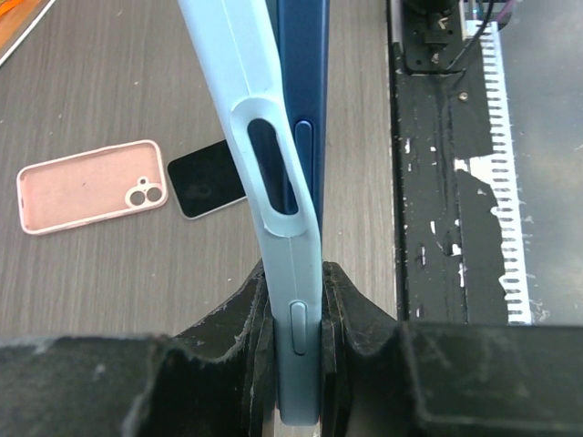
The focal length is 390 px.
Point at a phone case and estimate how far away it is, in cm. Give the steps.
Pixel: (102, 184)
Endpoints: (19, 204), (163, 169)
Apparent span = √((163 - 19)² + (204 - 169)²) = 148 px
Actual span ≈ 15.6 cm
Depth = focal length × actual span / apparent span = 390 × 15.6 / 148 = 41.1 cm
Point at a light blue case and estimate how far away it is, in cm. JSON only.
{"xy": [229, 23], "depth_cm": 6.5}
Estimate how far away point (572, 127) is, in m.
0.449
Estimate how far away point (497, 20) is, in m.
0.474
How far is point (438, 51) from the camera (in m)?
0.455
